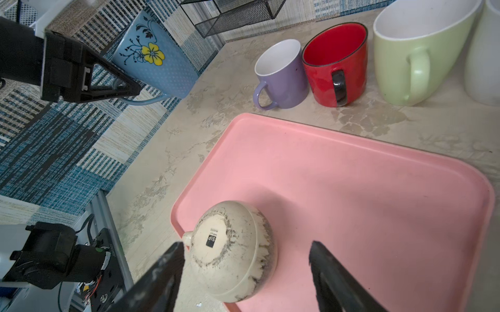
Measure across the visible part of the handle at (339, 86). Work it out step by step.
True span ≈ 4.7 cm
Edge pixels: (337, 70), (342, 105)
Span in pixels = √((342 − 337)² + (105 − 70)²) = 35 px
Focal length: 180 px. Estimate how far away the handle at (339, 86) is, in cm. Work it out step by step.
Distance from the camera = focal length × true span / span in pixels = 180 × 4.7 / 35 = 24.2 cm
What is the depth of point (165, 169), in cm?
47.4
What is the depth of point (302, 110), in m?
0.338
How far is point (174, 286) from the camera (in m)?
0.083
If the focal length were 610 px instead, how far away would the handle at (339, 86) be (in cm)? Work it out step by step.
Distance from the camera = focal length × true span / span in pixels = 610 × 4.7 / 35 = 81.9 cm
